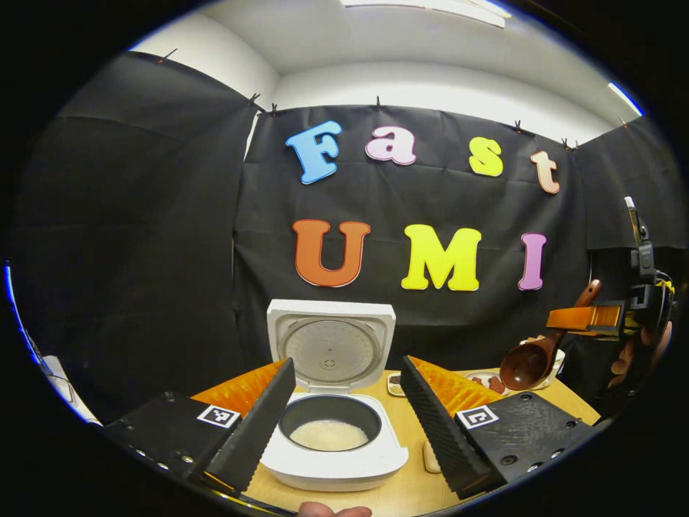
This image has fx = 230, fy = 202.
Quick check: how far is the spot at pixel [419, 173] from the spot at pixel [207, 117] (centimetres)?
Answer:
approx 93.3 cm
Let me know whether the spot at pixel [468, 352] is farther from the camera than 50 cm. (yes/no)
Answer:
yes
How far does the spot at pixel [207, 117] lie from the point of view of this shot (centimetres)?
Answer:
Depth: 62.2 cm.
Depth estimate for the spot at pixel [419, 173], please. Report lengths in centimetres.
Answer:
Its depth is about 86.4 cm.
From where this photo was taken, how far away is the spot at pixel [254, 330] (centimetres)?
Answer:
Close to 91.3 cm.
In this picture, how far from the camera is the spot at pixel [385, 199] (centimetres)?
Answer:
About 89.1 cm from the camera.
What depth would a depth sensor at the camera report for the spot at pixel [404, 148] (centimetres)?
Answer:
The camera is 86.7 cm from the spot at pixel [404, 148].
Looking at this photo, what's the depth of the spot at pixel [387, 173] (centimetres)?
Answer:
Maybe 88.3 cm.
